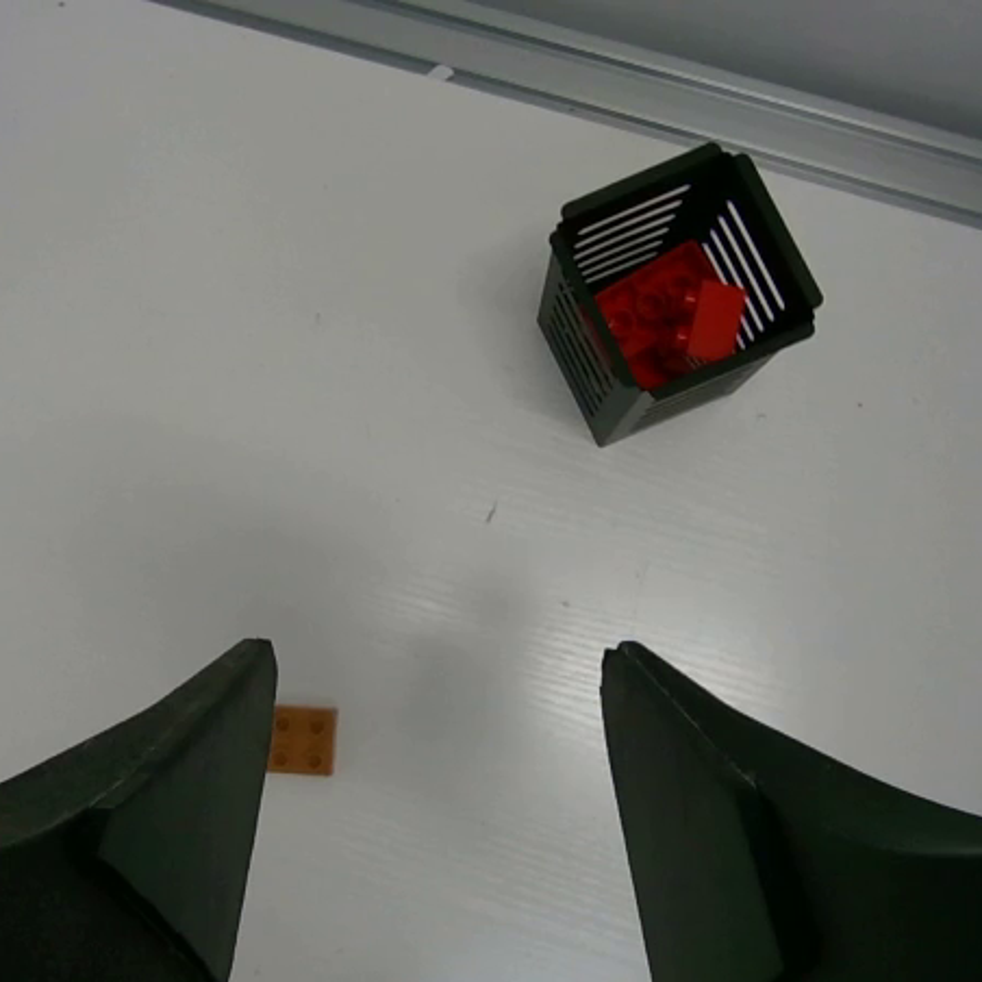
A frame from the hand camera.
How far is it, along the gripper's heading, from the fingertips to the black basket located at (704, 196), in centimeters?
The black basket located at (704, 196) is 25.8 cm ahead.

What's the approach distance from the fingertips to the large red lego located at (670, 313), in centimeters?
Roughly 23.7 cm.

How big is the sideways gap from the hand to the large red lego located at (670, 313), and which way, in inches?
Close to 4.0 in to the right.

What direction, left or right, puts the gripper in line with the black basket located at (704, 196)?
Right, I think.

